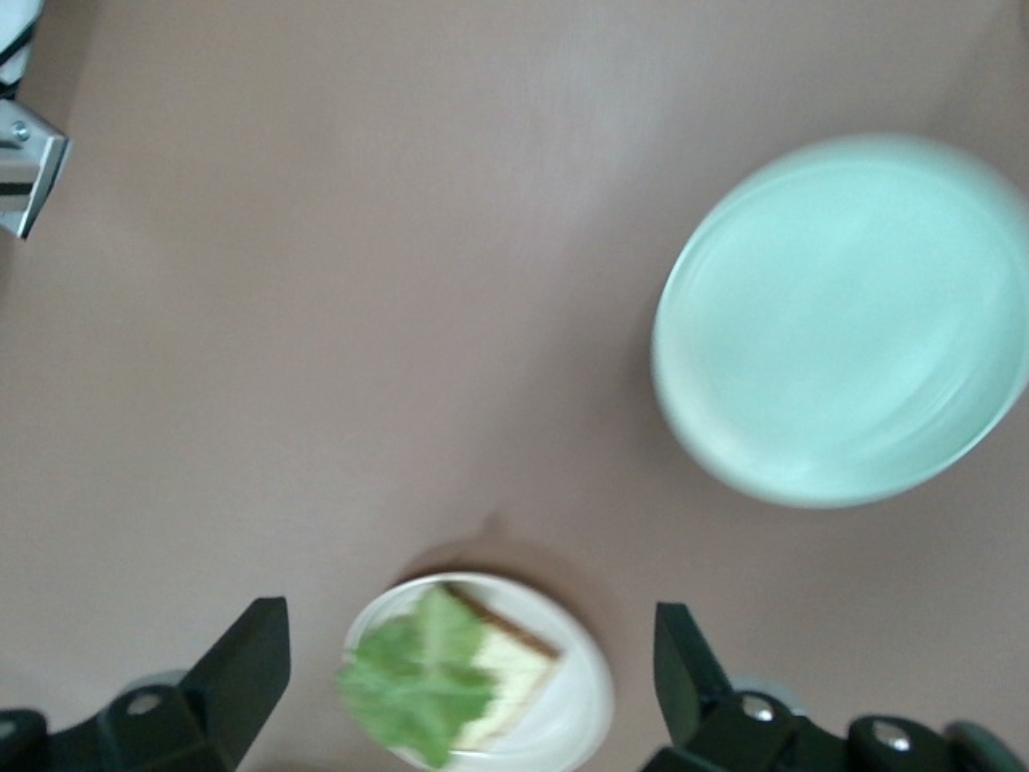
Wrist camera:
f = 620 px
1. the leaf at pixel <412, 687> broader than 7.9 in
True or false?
False
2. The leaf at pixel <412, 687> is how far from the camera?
About 45.7 cm
